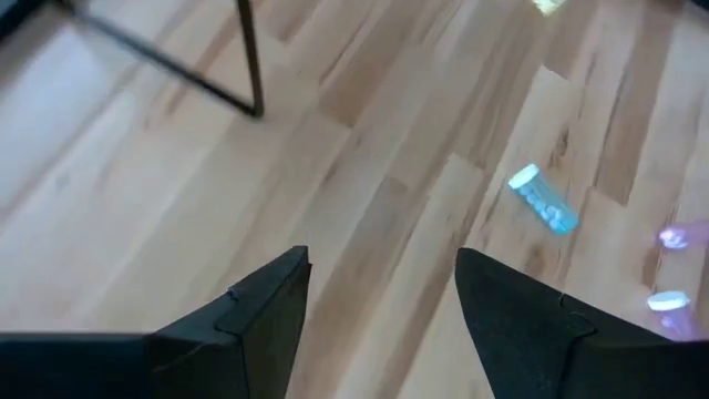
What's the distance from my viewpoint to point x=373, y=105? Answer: Around 32.3 centimetres.
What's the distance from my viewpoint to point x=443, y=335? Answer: Around 28.0 centimetres.
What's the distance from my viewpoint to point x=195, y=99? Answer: Around 29.8 centimetres.
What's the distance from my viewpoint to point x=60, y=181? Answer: Around 26.3 centimetres.
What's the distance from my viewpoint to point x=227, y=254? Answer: Around 26.9 centimetres.
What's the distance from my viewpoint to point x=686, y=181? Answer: Around 35.9 centimetres.
